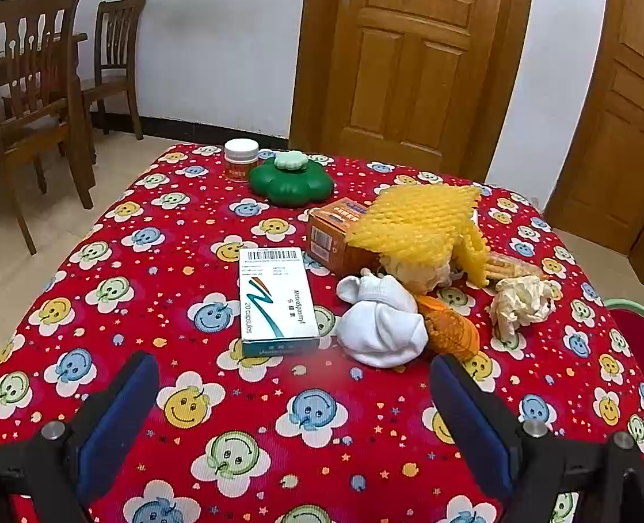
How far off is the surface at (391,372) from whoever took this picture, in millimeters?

Roughly 223 mm.

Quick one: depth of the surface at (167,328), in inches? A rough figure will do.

It's roughly 9 in from the lens.

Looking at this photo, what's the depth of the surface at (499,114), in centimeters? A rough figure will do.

Somewhere near 132 cm.

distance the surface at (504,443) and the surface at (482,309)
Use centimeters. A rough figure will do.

Looks like 24 cm.

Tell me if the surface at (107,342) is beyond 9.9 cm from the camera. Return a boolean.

True

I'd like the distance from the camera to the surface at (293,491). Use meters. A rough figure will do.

The depth is 0.15 m.

